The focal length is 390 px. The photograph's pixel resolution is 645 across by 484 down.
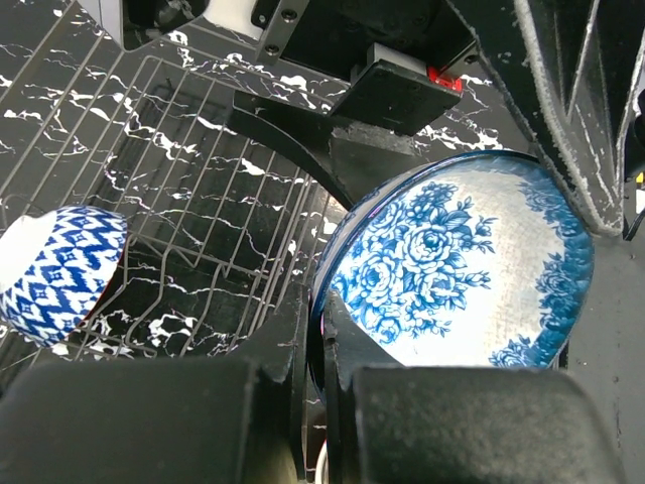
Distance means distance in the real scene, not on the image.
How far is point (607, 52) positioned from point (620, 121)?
2.2cm

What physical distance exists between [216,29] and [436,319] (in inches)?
18.30

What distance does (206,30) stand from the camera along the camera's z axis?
1.554 feet

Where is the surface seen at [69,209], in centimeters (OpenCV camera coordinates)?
(-19.4, -2.8, 29.5)

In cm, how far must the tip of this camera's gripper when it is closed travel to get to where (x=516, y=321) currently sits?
8.6

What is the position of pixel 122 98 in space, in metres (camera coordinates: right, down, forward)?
(-0.222, -0.162, 0.429)

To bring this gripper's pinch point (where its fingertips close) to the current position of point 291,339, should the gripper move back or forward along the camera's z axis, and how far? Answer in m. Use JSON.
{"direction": "back", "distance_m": 0.057}

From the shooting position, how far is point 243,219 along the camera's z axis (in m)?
0.412

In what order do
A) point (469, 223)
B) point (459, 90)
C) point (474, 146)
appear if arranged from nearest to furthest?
1. point (469, 223)
2. point (459, 90)
3. point (474, 146)

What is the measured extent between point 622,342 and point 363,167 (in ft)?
1.432

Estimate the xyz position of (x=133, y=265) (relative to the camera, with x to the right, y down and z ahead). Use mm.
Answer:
(-185, 19, 379)

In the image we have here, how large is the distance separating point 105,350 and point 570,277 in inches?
14.38

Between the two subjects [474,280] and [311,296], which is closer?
[311,296]

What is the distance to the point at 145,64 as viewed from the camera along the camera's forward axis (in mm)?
446

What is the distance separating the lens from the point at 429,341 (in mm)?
163

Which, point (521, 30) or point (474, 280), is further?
point (474, 280)

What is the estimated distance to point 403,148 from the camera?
0.207 metres

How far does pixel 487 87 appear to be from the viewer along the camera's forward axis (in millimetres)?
526

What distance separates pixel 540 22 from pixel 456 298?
4.06 inches

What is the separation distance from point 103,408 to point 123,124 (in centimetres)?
44.4

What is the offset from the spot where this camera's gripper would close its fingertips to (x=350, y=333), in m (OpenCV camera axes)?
(0.008, 0.003, -0.051)

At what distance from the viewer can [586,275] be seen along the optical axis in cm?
15.9

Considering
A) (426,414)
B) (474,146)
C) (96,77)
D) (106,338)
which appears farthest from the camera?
(474,146)

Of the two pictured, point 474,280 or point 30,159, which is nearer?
point 474,280

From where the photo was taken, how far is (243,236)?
40.7cm

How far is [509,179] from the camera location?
0.139 metres

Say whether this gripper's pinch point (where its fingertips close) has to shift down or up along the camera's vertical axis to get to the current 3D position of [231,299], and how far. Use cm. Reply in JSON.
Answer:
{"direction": "down", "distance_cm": 3.4}
